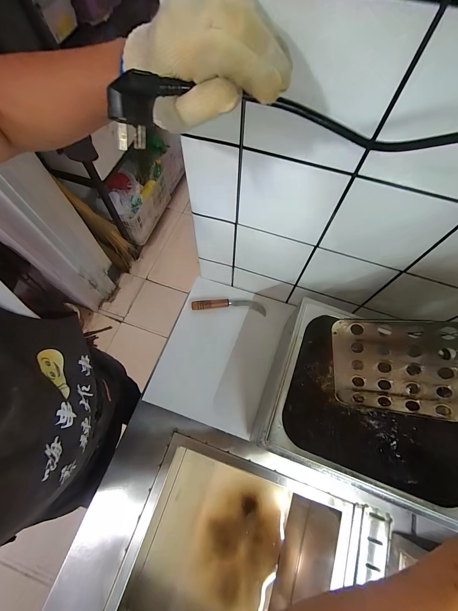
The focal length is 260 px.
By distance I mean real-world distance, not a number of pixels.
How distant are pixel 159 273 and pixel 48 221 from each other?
988 millimetres

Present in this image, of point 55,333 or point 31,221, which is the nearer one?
point 55,333

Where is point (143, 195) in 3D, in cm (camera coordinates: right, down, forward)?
(-65.7, -84.4, 203.3)

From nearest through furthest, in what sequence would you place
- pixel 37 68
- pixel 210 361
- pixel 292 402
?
pixel 37 68, pixel 292 402, pixel 210 361

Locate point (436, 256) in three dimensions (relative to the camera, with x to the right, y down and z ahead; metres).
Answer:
(0.328, -0.078, 0.417)

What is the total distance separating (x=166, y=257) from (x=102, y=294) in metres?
0.604

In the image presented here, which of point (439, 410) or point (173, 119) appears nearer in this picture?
point (173, 119)

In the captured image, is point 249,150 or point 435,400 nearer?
point 249,150

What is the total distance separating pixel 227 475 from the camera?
0.755 m

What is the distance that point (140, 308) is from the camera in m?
2.035

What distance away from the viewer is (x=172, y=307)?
201.2 centimetres

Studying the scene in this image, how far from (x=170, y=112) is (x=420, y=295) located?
0.535 m

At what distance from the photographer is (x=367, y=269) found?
1.623ft

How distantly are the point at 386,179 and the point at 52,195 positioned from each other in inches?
55.64

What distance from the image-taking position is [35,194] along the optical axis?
45.67 inches

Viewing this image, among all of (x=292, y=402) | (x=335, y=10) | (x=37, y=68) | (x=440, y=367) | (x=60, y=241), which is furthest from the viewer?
(x=60, y=241)

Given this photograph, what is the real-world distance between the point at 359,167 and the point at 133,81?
10.55 inches

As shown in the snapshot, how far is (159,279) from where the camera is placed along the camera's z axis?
2.167 meters

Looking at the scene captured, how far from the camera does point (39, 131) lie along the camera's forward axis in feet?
1.126

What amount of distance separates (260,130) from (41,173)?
3.981 ft

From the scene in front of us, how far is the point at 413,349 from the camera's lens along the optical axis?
1.418ft

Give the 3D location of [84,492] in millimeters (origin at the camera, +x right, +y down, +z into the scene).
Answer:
(-356, 462, 650)

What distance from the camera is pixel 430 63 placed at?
234mm
